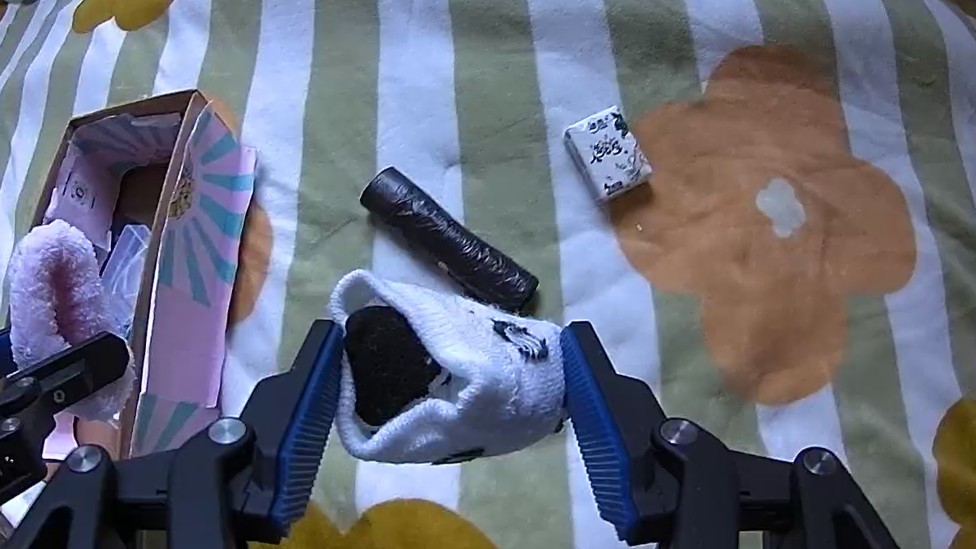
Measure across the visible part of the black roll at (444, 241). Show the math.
Actual size ≈ 14.1 cm
Edge pixels: (369, 183), (526, 304)
Apparent size = √((526 − 369)² + (304 − 183)²) = 198 px
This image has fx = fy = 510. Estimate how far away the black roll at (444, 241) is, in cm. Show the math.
Depth = focal length × actual size ÷ apparent size = 510 × 14.1 ÷ 198 = 36.3 cm
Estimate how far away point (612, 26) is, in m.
0.378
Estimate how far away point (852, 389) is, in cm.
25.3
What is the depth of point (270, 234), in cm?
39.2
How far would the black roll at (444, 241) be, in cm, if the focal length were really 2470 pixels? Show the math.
Depth = focal length × actual size ÷ apparent size = 2470 × 14.1 ÷ 198 = 175.9 cm
